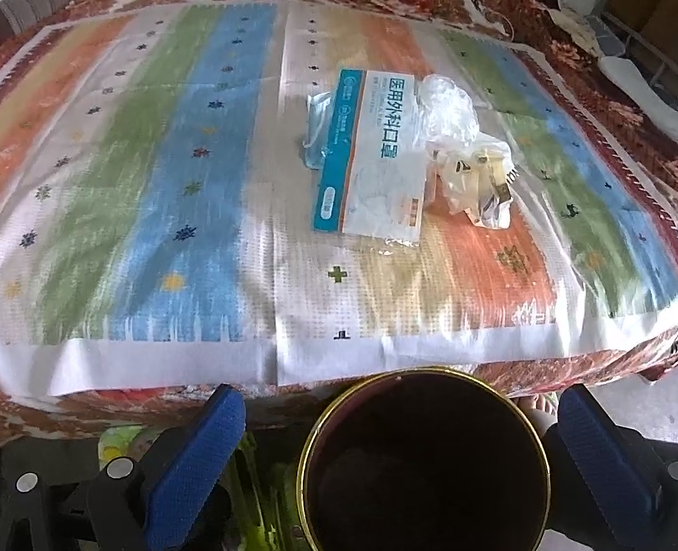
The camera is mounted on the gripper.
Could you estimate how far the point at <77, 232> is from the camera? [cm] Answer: 32.8 cm
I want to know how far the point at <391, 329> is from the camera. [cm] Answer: 33.2 cm
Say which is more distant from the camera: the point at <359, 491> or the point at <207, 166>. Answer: The point at <359, 491>
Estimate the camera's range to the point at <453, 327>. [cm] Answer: 34.6 cm
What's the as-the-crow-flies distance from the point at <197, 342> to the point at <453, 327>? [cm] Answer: 22.8 cm
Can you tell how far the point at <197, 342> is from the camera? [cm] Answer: 29.8 cm
